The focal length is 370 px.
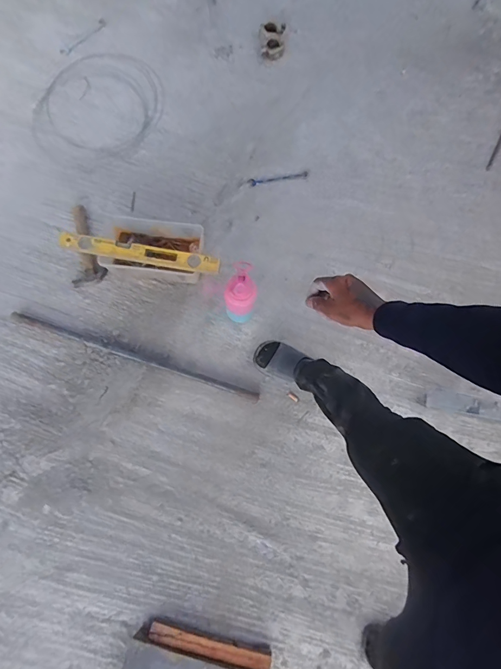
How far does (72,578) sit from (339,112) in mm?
1619

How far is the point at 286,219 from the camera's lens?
1.208 meters

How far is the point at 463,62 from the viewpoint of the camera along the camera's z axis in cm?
130.4

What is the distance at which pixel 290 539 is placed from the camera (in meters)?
1.030

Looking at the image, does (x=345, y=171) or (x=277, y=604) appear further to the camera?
(x=345, y=171)

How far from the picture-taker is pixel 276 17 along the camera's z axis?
4.195 feet

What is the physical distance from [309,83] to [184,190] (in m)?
0.560

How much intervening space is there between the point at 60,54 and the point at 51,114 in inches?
8.97

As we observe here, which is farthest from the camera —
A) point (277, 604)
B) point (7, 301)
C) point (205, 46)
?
point (205, 46)

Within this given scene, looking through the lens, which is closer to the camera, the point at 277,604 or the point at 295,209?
the point at 277,604

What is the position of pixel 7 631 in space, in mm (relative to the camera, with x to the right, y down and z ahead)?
(-629, 766, 964)

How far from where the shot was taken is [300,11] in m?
1.297

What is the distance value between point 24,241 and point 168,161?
53.2cm

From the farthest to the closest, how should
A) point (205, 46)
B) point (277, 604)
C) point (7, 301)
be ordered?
point (205, 46), point (7, 301), point (277, 604)

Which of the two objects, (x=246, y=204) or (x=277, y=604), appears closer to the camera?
(x=277, y=604)

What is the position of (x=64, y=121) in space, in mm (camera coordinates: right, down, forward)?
(-637, -726, 1274)

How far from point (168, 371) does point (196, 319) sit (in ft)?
0.581

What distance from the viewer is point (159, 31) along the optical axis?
1323mm

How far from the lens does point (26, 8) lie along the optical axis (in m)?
1.318

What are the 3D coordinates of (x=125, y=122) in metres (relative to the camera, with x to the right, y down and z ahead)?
(-0.426, -0.721, 1.270)

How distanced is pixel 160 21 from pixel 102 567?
5.821ft

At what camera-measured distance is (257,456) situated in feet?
3.543

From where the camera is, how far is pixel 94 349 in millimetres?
1127
